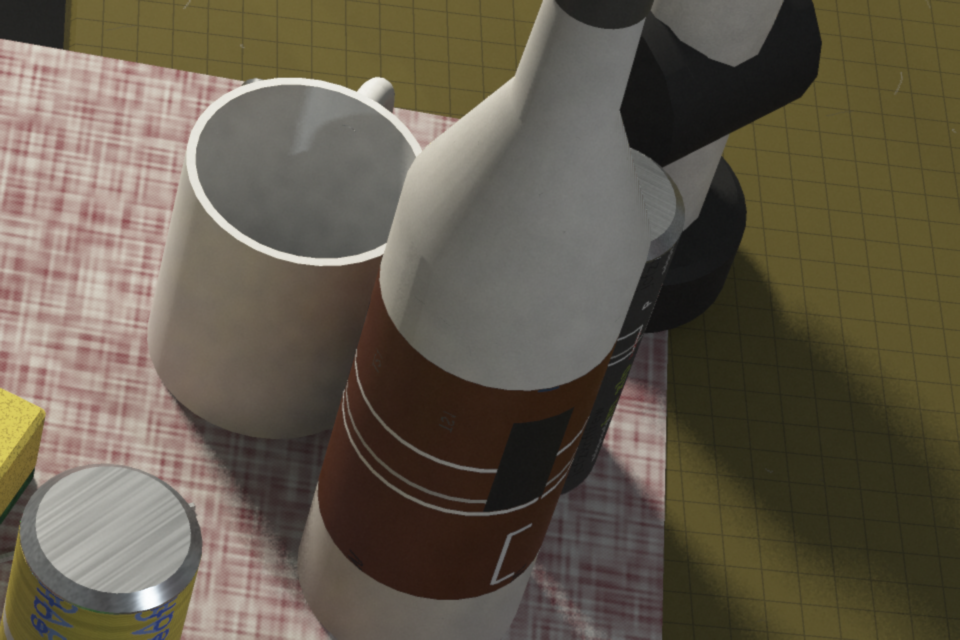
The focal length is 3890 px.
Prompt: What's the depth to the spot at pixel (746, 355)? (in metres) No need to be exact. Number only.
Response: 1.4

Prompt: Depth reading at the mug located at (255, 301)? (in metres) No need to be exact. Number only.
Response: 1.3

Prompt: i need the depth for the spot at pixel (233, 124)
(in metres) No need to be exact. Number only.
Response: 1.3

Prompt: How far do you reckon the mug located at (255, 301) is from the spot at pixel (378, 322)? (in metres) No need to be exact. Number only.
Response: 0.1

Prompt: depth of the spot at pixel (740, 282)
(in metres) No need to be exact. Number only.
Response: 1.4

